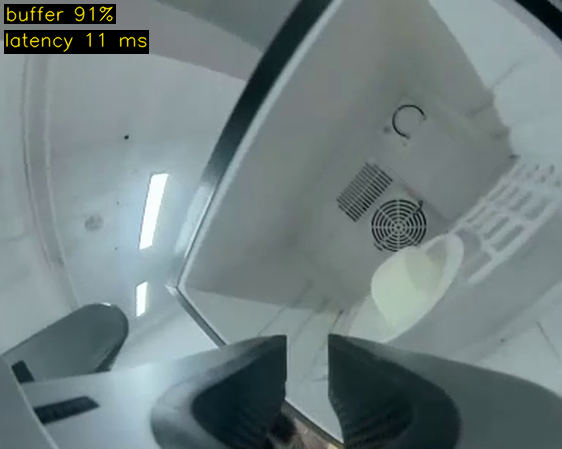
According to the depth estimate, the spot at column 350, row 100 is 19.3 cm from the camera.
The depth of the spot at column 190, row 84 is 227.8 cm.
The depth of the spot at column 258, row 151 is 16.5 cm.
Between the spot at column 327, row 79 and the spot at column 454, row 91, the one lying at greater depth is the spot at column 454, row 91.
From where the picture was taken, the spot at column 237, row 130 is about 15.4 cm away.
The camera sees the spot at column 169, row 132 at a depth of 256.2 cm.
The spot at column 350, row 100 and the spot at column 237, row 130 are 11.9 cm apart.
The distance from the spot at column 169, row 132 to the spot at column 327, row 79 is 300.6 cm.
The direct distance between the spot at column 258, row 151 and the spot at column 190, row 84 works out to 284.0 cm.
